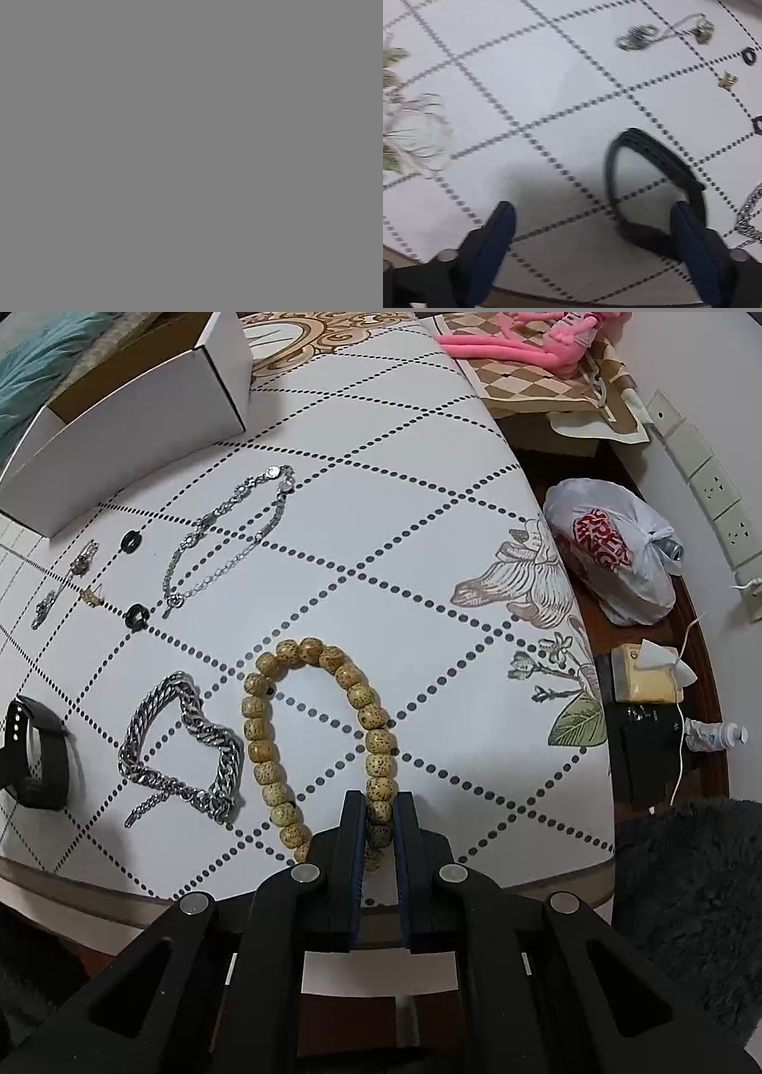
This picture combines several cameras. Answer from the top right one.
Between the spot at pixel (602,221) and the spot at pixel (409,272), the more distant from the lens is the spot at pixel (602,221).
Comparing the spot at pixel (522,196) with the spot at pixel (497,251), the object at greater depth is the spot at pixel (522,196).
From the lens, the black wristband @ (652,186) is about 0.143 meters away.
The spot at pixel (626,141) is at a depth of 0.142 meters.
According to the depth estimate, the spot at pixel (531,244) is 0.140 meters from the camera.
